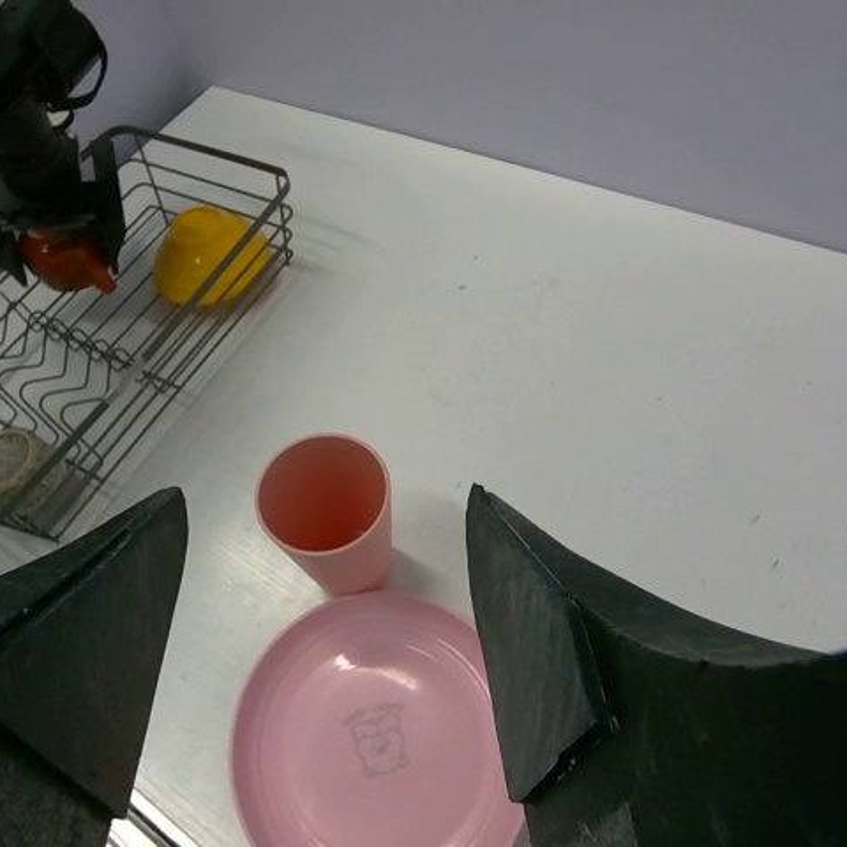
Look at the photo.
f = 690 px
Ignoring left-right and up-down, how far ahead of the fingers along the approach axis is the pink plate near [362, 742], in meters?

0.052 meters

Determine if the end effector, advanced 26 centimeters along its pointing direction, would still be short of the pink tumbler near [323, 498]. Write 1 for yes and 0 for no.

0

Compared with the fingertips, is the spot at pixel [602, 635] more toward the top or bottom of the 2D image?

bottom

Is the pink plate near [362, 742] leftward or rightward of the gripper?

right

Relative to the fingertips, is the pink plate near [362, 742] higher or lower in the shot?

lower

